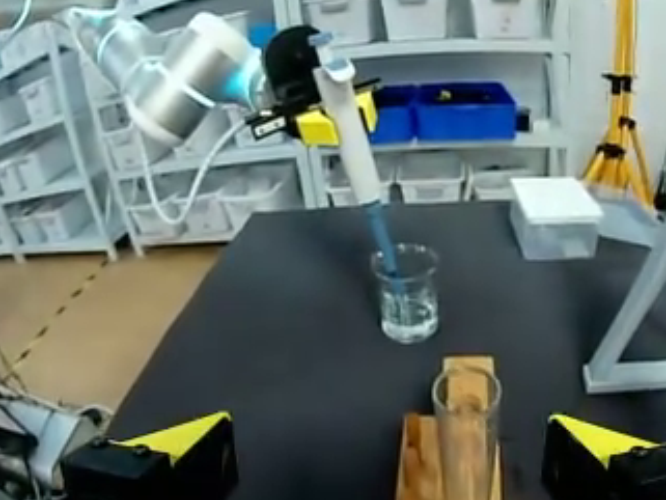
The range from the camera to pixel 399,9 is 1549mm.
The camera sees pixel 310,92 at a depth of 406mm.
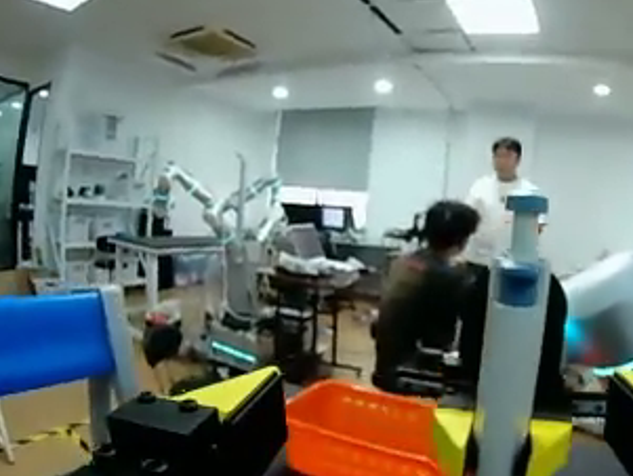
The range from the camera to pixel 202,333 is 3231mm.
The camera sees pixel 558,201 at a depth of 4630mm.
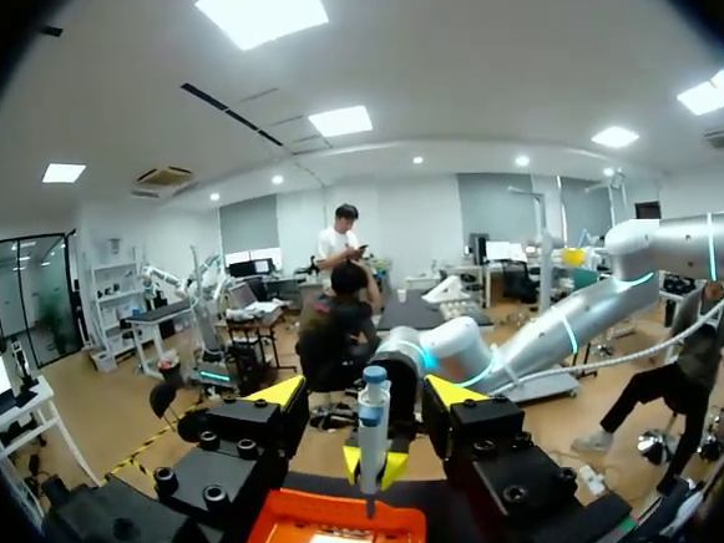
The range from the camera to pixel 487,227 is 4766mm.
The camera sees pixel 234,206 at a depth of 5439mm.
